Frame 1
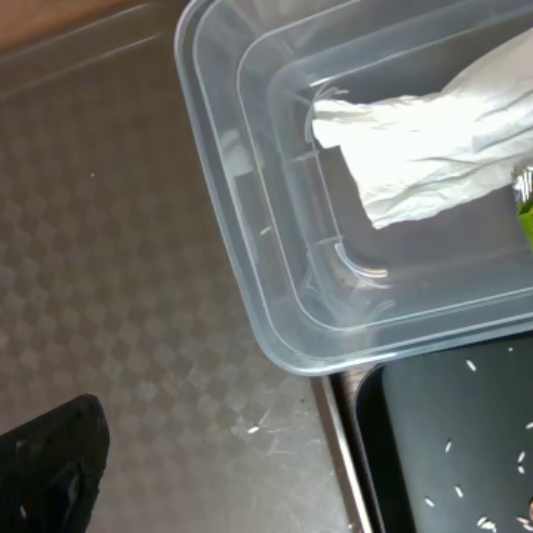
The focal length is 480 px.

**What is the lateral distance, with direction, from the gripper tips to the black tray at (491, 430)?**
Looks like 8.1cm to the right.

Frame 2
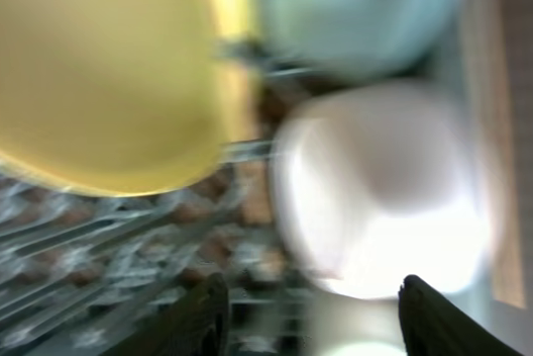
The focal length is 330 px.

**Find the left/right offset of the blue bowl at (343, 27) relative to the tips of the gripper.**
Roughly 2.1cm to the right for the blue bowl at (343, 27).

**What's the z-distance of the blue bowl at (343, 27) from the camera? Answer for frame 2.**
Its depth is about 22.8cm.

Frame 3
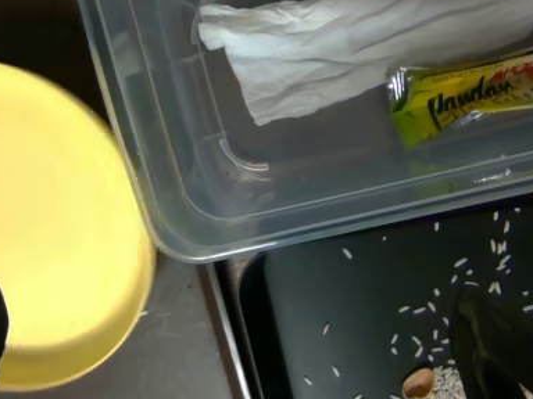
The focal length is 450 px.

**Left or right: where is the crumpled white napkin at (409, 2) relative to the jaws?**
Right, that's it.

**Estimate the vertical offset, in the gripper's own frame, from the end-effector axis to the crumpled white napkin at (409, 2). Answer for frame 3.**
The crumpled white napkin at (409, 2) is 5.0cm up.

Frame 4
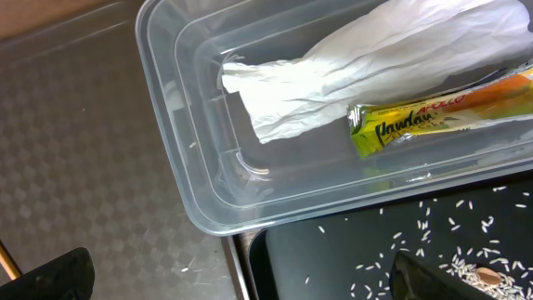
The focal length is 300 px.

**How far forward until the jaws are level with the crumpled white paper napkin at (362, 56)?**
15.8cm or so.

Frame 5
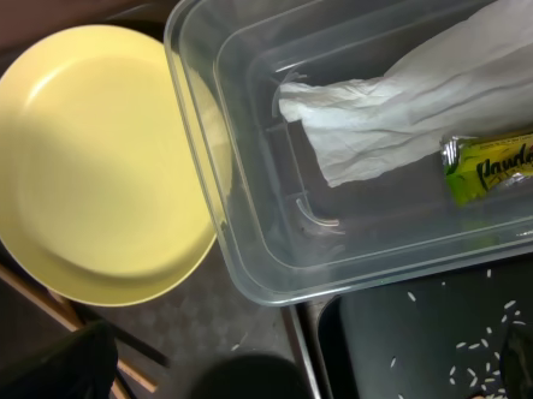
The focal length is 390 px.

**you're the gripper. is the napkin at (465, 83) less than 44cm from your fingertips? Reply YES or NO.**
YES

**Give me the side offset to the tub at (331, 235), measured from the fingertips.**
It comes to 1.7cm to the right.

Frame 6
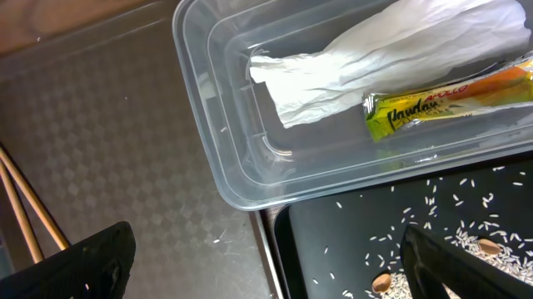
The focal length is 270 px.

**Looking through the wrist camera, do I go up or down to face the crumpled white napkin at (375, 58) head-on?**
It's up.

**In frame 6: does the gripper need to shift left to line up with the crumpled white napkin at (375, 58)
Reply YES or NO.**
NO

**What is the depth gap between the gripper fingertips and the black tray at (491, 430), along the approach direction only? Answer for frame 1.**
It's 12.6cm.

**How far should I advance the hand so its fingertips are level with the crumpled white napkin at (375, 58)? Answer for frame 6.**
About 15.6cm.

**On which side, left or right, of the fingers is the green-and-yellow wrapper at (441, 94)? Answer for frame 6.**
Going by the photo, right.

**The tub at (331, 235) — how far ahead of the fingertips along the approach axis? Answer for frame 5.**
I'd say 15.4cm.

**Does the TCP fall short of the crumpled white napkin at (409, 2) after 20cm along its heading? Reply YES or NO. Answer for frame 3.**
NO

